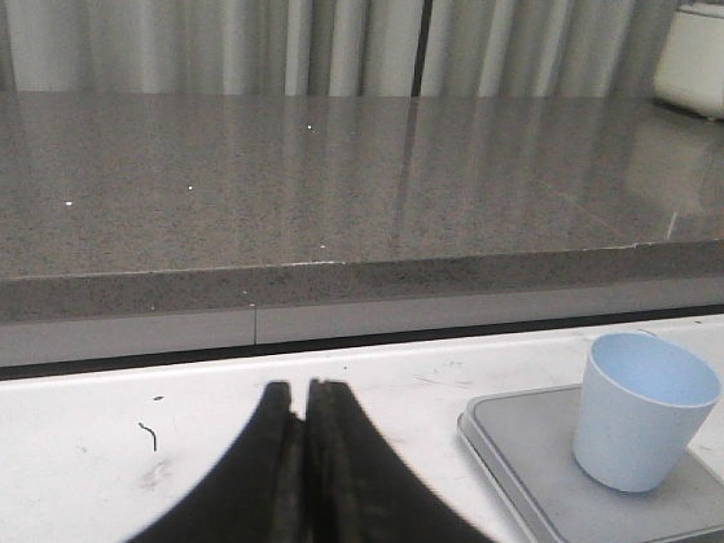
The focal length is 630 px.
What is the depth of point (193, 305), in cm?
54.2
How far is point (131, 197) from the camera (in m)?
0.655
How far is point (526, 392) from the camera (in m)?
0.498
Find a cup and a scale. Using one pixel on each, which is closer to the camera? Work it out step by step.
Cup: pixel (640, 408), depth ≈ 37.0 cm
Scale: pixel (569, 493), depth ≈ 41.0 cm
Comparison: 37.0 < 41.0
Answer: cup
